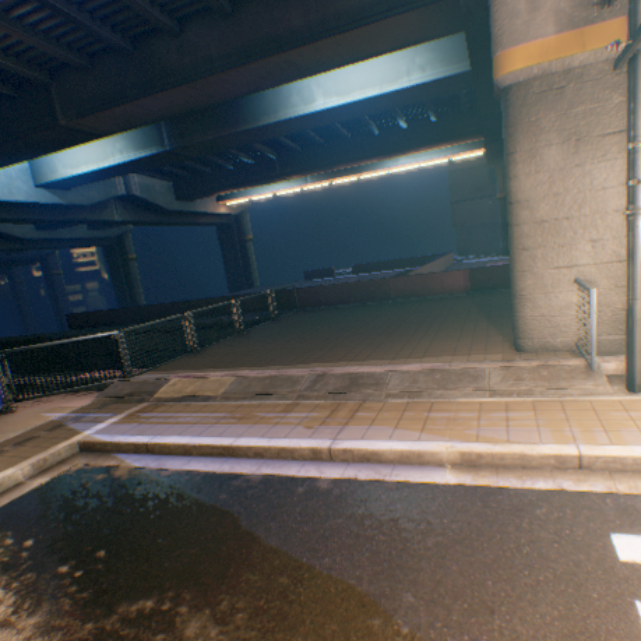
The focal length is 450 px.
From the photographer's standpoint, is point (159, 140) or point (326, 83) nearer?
point (326, 83)

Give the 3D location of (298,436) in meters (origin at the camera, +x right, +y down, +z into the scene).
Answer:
(-0.30, 1.62, 6.10)

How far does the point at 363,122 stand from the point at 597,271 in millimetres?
21393

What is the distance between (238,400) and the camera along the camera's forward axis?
8186 mm

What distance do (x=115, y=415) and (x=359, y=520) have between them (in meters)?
5.87

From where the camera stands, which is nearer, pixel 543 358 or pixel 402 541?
pixel 402 541

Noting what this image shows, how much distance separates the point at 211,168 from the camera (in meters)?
32.8

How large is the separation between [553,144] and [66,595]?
8642 millimetres

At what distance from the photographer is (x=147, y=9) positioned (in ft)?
40.7

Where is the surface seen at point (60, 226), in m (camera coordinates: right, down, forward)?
(-22.69, -8.02, 40.43)

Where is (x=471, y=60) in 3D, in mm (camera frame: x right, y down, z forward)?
(4171, -7088, 12755)

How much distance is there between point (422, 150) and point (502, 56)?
22392mm

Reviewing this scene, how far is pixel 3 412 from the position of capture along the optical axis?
9791 millimetres

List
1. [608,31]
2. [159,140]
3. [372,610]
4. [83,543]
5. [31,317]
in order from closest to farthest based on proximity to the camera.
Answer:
[372,610]
[83,543]
[608,31]
[159,140]
[31,317]

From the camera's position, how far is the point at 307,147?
98.6 feet

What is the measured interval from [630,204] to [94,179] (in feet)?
82.8

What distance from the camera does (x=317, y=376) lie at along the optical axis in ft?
27.2

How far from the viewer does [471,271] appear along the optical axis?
16791 millimetres

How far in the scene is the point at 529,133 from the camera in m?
7.37

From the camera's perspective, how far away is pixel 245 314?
798 inches

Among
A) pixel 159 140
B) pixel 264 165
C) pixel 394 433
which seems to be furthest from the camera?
pixel 264 165

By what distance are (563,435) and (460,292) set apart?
12.6 meters
